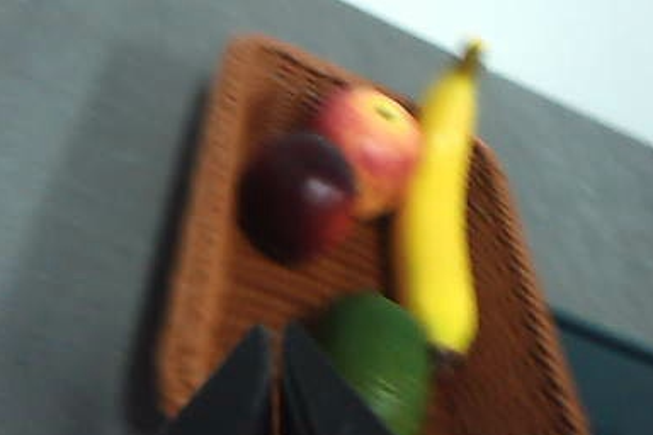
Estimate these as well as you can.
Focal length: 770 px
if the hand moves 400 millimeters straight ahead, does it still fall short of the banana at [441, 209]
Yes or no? no
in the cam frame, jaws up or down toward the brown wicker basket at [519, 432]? down
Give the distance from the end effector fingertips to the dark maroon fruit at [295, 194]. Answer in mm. around 253 millimeters
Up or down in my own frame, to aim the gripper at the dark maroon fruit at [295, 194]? down
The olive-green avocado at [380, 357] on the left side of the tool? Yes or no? no
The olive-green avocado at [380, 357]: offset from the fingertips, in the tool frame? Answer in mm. right: 41 millimeters, then down: 114 millimeters, then forward: 162 millimeters
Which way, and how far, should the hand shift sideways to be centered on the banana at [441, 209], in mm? right: 91 millimeters
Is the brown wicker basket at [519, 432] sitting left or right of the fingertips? right
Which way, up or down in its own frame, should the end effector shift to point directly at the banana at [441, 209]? down
